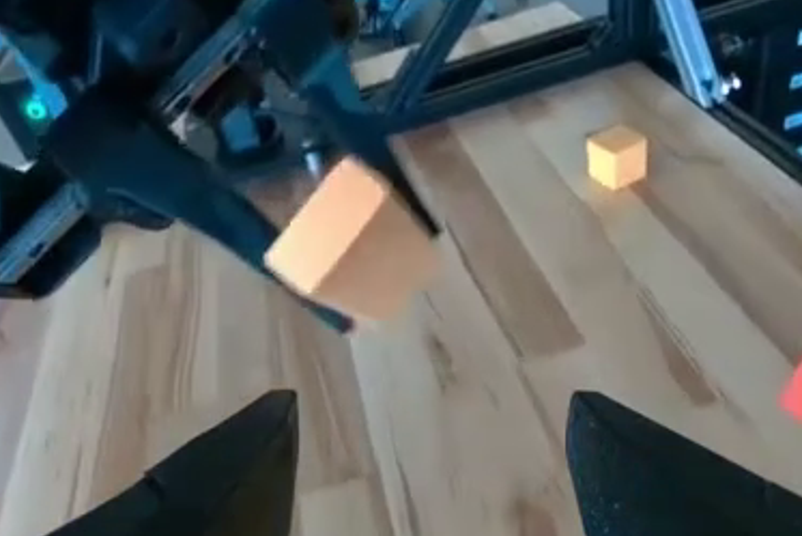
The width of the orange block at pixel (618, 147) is 4.0 centimeters.
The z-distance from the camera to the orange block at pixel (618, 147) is 48.9 centimeters.
